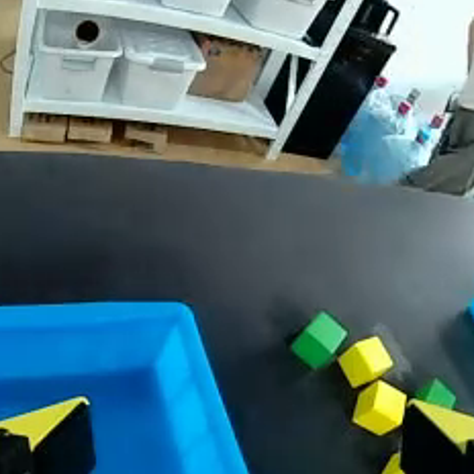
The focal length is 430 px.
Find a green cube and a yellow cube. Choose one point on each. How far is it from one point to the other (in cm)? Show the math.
Green cube: pixel (319, 342), depth ≈ 33.4 cm
Yellow cube: pixel (378, 413), depth ≈ 30.8 cm
Difference across the image ≈ 7.1 cm
Depth difference = 33.4 - 30.8 = 2.6 cm
Total distance = √(difference across the image² + depth difference²) = √(7.1² + 2.6²) = 7.6 cm
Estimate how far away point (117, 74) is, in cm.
145.5
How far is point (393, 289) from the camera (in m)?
0.46
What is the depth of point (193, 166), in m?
0.46
